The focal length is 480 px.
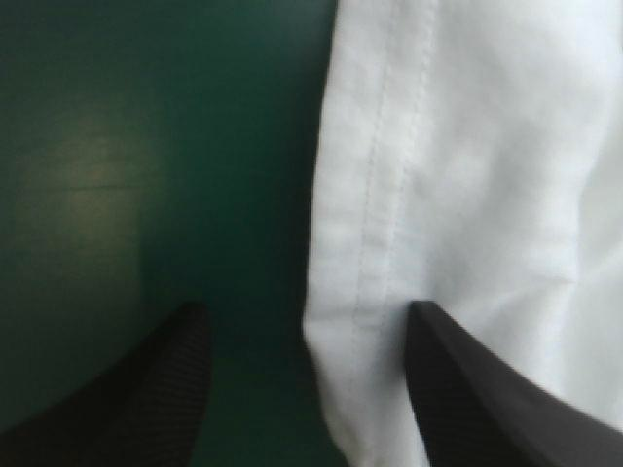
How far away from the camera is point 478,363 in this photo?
8.7cm

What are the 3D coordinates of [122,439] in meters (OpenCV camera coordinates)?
(-0.026, 0.032, 0.067)

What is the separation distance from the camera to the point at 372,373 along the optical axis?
0.412ft

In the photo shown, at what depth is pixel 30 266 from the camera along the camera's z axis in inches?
5.05

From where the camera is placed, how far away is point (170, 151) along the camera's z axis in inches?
4.77

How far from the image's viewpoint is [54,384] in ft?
0.447

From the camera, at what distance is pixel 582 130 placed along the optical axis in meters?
0.116

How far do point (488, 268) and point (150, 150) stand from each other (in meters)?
0.089

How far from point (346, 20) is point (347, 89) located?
0.015 meters

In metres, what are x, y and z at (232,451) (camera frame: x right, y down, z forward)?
(-0.022, 0.070, 0.140)

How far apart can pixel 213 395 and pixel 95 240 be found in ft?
0.175

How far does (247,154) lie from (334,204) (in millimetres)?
25

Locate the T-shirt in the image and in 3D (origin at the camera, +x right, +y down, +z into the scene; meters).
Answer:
(458, 195), at (0.037, -0.004, 0.119)

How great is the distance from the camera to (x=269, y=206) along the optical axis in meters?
0.124

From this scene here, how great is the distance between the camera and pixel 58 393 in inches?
5.39
